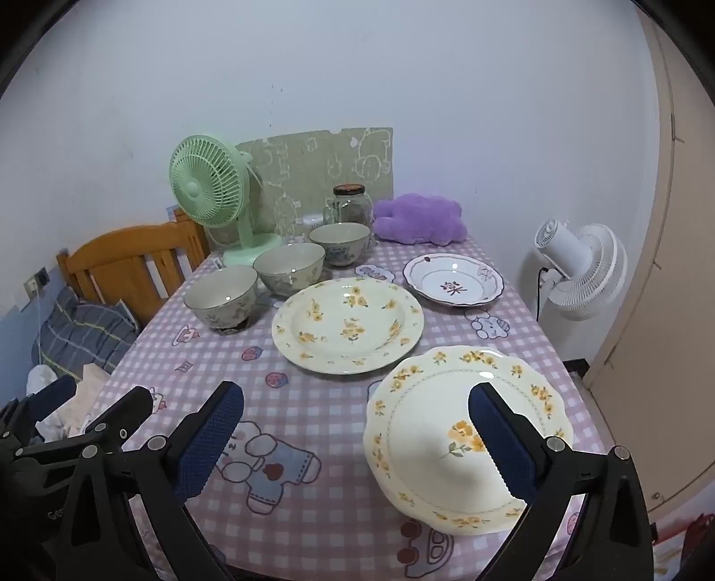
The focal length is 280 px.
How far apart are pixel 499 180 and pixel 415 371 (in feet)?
2.045

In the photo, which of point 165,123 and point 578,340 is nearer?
point 165,123

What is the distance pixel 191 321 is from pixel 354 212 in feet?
1.326

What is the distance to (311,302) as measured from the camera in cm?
41.5

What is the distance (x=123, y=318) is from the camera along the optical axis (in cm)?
80.7

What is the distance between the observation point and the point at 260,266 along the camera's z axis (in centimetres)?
44.6

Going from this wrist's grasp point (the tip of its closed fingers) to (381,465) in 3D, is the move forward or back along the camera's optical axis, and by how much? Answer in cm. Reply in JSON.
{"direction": "forward", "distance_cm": 8.4}

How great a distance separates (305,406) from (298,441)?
0.046m

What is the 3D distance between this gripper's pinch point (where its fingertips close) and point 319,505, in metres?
0.169

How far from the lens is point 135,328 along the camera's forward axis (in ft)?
2.772

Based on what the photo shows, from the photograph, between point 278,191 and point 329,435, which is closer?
point 329,435

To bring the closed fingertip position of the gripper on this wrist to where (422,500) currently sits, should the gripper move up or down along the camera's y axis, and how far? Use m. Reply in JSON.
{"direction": "down", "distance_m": 0.128}

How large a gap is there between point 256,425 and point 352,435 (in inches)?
4.33

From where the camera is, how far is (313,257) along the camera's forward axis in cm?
47.8

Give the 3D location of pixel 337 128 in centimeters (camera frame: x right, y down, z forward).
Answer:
(-4.2, -42.5, 55.9)

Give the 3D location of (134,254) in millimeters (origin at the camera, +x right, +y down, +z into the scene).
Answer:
(-739, -176, 693)

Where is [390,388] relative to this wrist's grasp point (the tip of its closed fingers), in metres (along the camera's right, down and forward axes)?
(0.036, 0.050, 0.152)

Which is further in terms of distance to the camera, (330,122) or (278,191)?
(278,191)

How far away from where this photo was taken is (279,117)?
0.534m

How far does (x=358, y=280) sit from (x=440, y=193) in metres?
0.391

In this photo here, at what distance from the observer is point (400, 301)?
15.88 inches

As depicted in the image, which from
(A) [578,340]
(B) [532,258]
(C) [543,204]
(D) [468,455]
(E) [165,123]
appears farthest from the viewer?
(A) [578,340]

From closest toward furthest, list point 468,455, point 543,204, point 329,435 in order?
point 468,455 → point 329,435 → point 543,204

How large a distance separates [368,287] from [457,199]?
42.4 cm

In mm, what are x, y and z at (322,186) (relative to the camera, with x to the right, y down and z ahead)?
(-82, -302, 647)

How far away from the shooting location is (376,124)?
1.816 feet

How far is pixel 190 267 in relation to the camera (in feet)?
2.404
